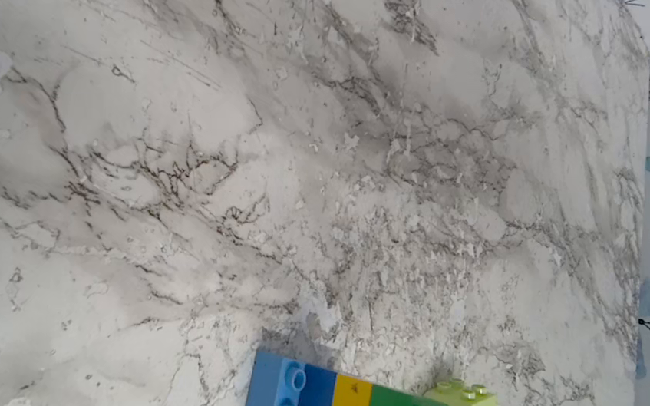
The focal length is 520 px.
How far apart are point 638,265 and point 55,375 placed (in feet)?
2.592

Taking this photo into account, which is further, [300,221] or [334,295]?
[334,295]

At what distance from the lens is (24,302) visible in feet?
0.576

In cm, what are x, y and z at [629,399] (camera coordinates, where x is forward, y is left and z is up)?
(73.5, -35.6, -22.0)

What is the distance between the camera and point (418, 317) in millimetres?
380

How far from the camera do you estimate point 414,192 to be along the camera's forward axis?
380 mm

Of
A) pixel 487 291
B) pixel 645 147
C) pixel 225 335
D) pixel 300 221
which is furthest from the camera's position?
pixel 645 147

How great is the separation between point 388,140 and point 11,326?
0.254 m

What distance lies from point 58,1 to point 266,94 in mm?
116

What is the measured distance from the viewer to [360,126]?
1.095ft

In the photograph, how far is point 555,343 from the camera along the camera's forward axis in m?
0.563

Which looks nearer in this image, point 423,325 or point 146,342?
point 146,342

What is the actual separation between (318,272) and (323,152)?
65mm

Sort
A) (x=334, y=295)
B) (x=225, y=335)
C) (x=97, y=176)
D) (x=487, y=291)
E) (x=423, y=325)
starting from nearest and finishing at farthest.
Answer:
(x=97, y=176)
(x=225, y=335)
(x=334, y=295)
(x=423, y=325)
(x=487, y=291)

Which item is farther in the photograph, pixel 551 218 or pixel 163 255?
pixel 551 218

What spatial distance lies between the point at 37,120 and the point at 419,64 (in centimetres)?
28.0

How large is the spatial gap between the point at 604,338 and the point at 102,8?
0.654m

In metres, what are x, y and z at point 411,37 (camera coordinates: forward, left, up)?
(0.383, -0.058, 0.110)

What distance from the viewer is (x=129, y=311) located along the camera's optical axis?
0.209m

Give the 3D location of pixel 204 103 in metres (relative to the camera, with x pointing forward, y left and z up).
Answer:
(0.241, 0.059, 0.045)

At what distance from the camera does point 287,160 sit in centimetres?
28.4

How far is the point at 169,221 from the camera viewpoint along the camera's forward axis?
226mm

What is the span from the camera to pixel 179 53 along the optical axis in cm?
22.9
